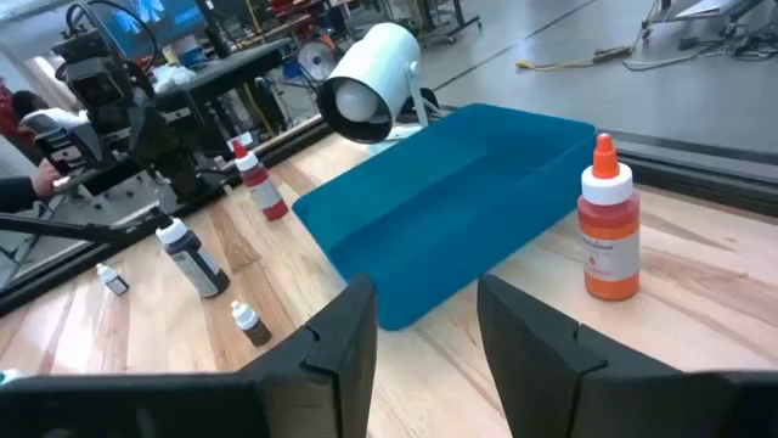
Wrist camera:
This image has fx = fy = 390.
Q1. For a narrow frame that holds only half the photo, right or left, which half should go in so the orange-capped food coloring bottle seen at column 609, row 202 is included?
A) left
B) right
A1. B)

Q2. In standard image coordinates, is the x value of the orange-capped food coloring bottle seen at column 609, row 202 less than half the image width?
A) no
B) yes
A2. A)

